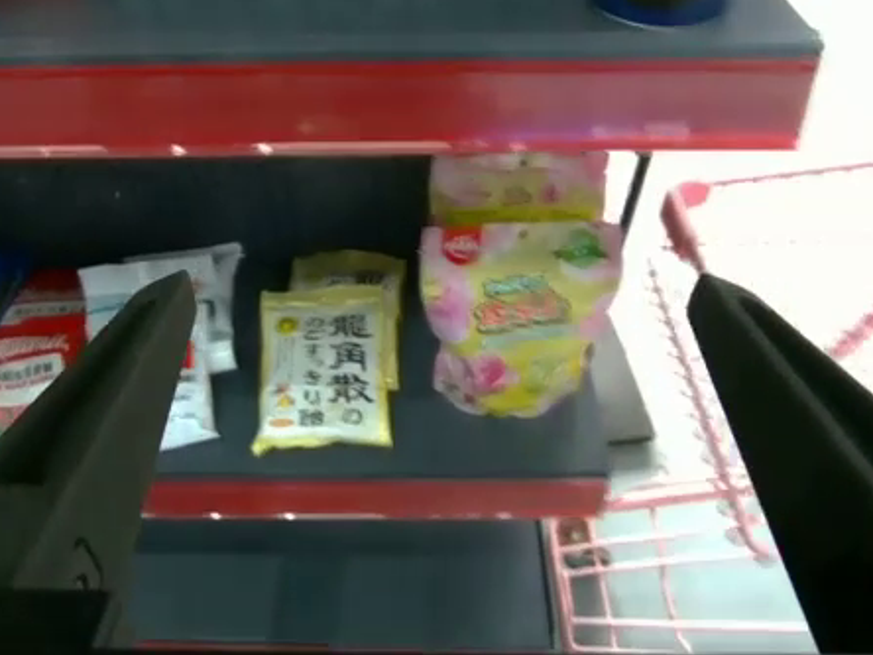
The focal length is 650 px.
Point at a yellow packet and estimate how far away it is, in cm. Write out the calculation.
Pixel: (333, 364)
Edges: (261, 372), (377, 367)
Apparent size = √((377 − 261)² + (372 − 367)²) = 116 px
Actual size ≈ 11.6 cm
Distance from the camera = focal length × actual size / apparent size = 650 × 11.6 / 116 = 65.0 cm
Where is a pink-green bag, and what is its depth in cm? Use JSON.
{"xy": [520, 286], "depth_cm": 54.3}
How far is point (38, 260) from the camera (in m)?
0.786
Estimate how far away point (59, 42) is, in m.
0.291
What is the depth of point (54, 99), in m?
0.289
